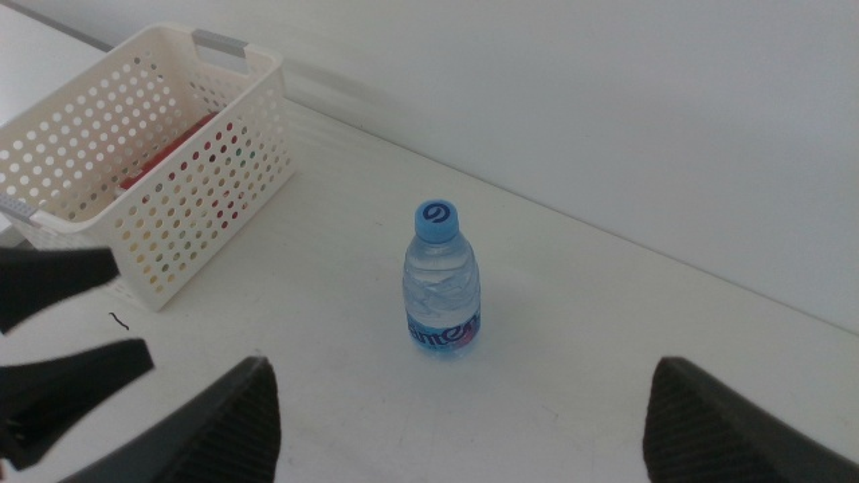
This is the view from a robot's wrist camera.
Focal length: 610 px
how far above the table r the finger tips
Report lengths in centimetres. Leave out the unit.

38.7

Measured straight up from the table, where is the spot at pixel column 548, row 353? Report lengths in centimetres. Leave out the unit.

0.0

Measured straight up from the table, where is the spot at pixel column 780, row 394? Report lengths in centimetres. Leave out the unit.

0.0

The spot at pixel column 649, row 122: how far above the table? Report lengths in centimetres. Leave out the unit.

15.4

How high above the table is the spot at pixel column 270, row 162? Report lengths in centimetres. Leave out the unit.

4.2

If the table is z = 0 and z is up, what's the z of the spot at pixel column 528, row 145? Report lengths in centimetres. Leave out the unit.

7.3

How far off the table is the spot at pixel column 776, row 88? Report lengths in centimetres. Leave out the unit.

22.2

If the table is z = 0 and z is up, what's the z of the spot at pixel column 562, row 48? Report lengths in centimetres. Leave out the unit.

19.6

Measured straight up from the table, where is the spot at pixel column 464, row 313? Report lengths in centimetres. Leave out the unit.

7.2

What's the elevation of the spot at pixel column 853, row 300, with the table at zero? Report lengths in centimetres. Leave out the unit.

4.9

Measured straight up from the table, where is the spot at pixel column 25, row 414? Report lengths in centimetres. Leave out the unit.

24.5

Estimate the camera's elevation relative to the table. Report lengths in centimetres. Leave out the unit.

49.9

